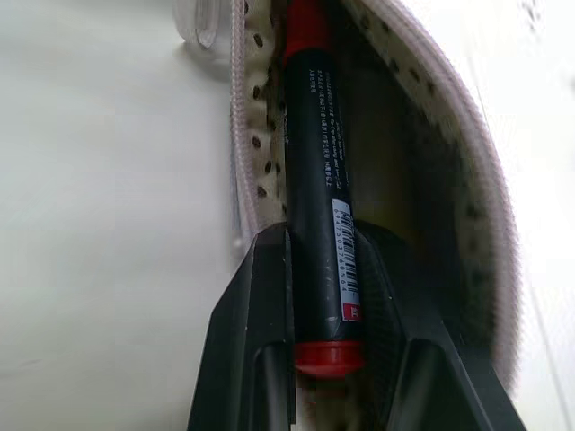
From the viewpoint of this photo, point <292, 90> is 4.0 inches away.
Measured from the camera, point <343, 207> sits behind point <246, 303> by 1.0 inches.
The distance between the lens and the red marker at pixel <316, 180> is 3.6 inches.
Of point <272, 30> and point <391, 46>, nearest the camera position is point <391, 46>.
